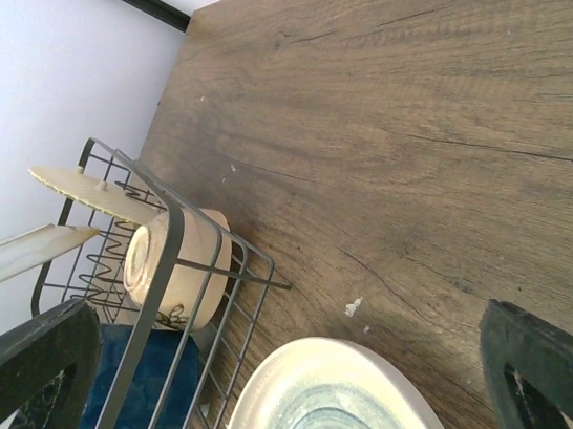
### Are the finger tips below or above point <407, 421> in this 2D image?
Above

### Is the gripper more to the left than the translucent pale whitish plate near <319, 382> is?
Yep

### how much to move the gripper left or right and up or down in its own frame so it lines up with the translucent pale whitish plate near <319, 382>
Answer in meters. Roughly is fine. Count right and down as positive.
(0.02, 0.15)

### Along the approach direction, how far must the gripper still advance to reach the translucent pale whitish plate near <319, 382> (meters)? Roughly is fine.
0.10

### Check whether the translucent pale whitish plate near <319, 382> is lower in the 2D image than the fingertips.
Yep

